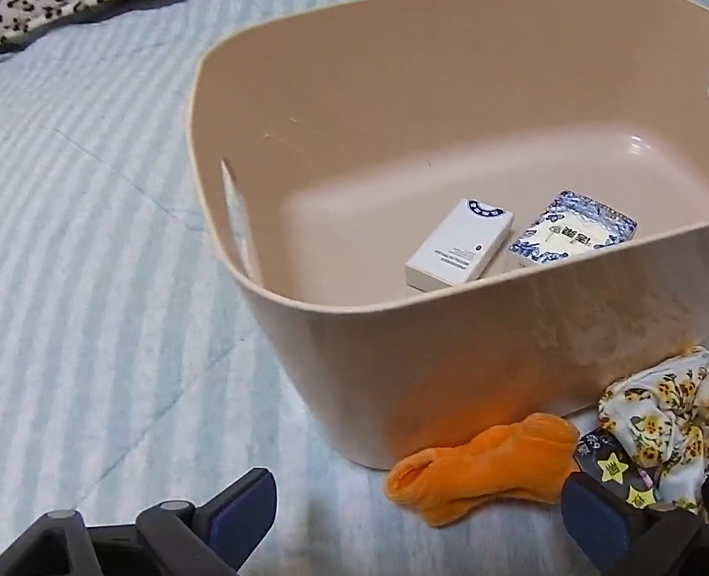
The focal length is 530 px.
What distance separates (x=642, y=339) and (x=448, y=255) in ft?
0.379

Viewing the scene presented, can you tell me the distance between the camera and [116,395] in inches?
8.99

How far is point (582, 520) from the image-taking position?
11.2 centimetres

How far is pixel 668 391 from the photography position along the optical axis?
0.160 meters

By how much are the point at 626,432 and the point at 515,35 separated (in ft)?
0.754

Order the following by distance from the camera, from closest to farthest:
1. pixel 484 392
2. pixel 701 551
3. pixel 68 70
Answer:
pixel 701 551 < pixel 484 392 < pixel 68 70

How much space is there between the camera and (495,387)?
14.7 cm

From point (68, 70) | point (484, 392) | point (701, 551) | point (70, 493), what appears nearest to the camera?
point (701, 551)

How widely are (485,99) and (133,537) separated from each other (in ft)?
0.956

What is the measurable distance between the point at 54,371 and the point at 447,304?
0.222m

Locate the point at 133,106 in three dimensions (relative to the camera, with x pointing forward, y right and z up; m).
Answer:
(0.404, -0.191, 0.157)

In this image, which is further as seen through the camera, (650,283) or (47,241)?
(47,241)

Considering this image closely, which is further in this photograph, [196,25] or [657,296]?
[196,25]

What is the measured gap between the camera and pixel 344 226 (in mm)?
296

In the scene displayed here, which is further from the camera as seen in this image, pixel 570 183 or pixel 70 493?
pixel 570 183

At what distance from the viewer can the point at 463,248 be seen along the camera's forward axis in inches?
10.00

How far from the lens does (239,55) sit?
0.232 meters

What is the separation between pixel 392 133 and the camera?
0.979ft

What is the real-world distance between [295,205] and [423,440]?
177 mm

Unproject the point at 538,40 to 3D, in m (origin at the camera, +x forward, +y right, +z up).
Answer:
(0.278, 0.104, 0.152)

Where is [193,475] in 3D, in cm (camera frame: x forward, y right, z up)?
(20.1, -6.8, -7.5)

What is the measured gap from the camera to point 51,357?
24.5 cm

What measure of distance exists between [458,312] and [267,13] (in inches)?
20.23
